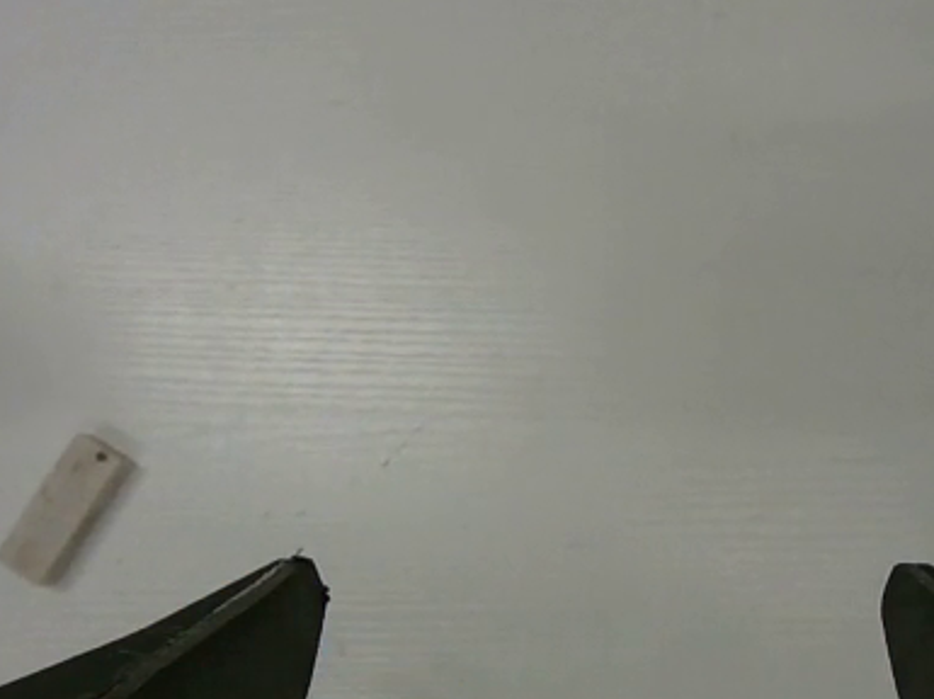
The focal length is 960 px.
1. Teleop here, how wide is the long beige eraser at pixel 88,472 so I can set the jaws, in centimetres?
2.4 cm.
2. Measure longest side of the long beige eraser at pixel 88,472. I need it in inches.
2.1 in.
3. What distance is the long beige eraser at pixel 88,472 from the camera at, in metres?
0.340 m.
